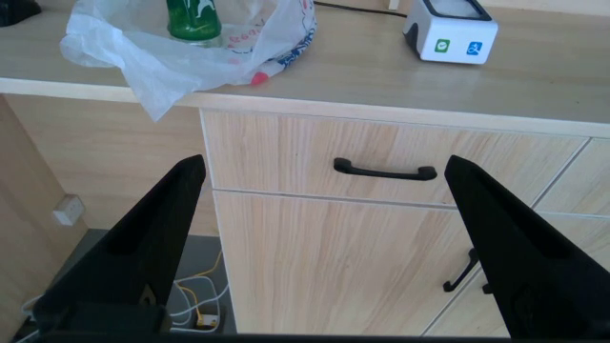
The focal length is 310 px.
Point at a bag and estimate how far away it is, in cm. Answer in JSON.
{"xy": [117, 34], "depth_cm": 26.1}
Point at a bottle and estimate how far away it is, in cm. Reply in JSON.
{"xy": [193, 27], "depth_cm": 38.0}
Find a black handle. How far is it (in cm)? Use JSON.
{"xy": [426, 172], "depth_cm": 38.6}
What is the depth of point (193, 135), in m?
0.925
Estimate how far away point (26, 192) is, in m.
0.965
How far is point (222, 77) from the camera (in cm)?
30.8
